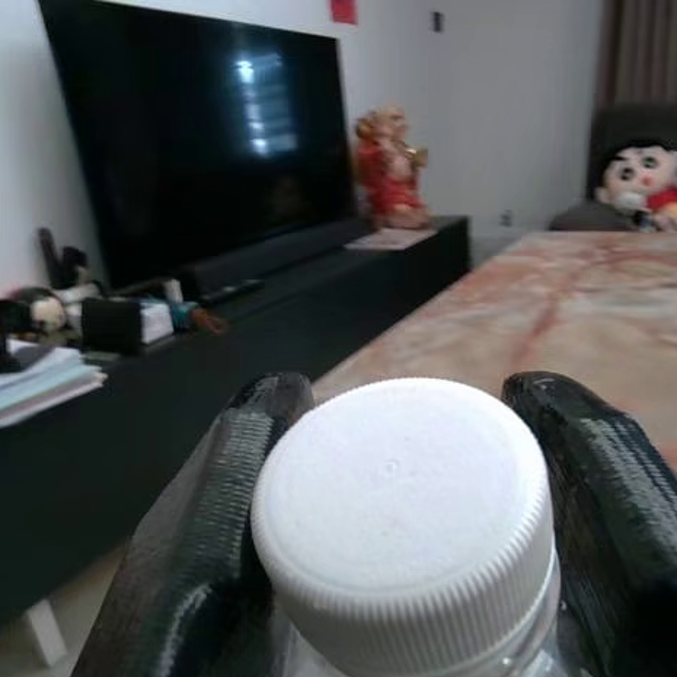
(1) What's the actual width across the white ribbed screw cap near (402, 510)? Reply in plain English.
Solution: From the image, the width of the white ribbed screw cap near (402, 510) is estimated at 3.0 centimetres.
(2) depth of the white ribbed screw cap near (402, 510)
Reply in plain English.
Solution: The estimated depth of the white ribbed screw cap near (402, 510) from the camera is 6.1 centimetres.
